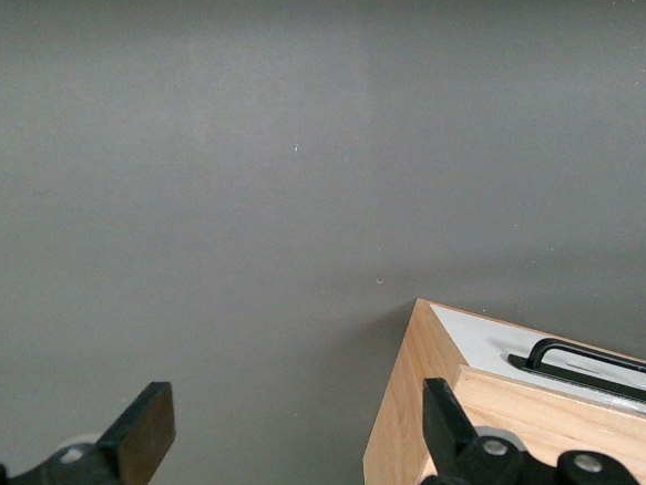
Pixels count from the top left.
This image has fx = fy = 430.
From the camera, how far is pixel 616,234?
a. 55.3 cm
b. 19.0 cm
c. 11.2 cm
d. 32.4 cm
a
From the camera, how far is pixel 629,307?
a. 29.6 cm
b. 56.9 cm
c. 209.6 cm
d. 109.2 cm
b
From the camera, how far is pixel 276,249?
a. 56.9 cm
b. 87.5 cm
a
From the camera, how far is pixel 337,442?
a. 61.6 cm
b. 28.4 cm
a
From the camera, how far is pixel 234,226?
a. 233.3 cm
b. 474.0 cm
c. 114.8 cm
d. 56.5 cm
d
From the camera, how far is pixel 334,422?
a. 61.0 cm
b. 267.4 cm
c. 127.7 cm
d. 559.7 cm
a
